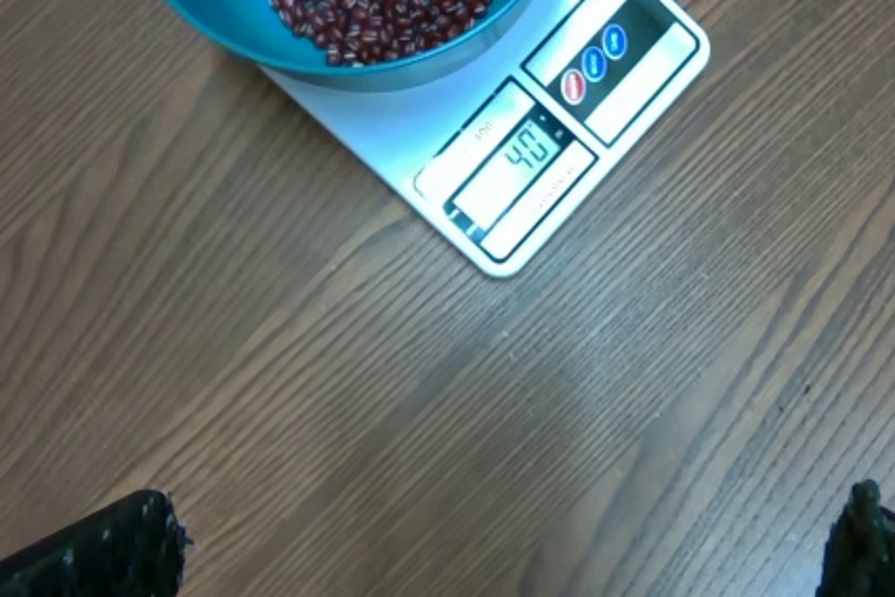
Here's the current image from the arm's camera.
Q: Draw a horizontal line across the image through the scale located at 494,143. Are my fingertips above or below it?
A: below
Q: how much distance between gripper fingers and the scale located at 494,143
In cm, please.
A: ~23.8 cm
